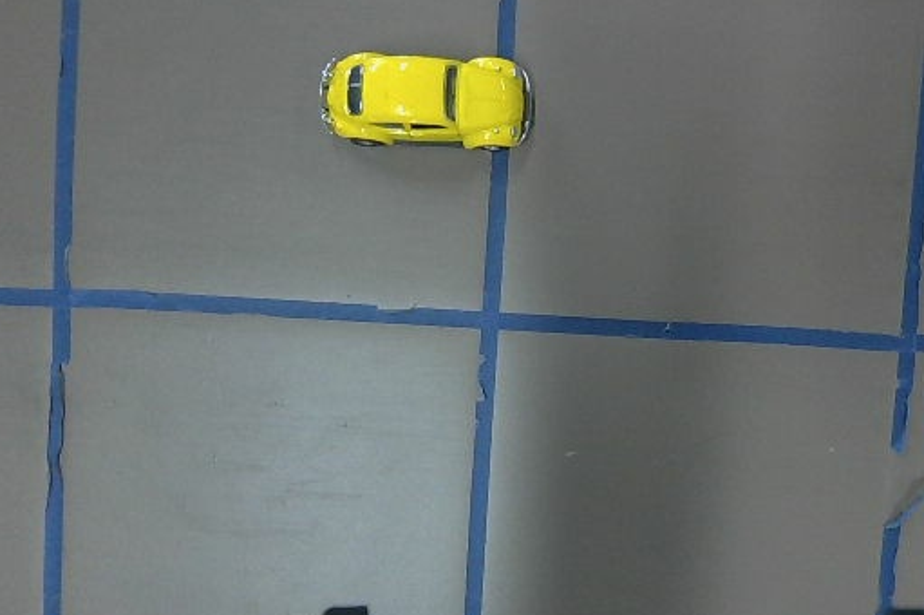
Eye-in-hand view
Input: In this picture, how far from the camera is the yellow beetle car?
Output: Approx. 436 mm
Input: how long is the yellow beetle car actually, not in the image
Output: Approx. 114 mm
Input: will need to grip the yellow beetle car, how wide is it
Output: Approx. 43 mm
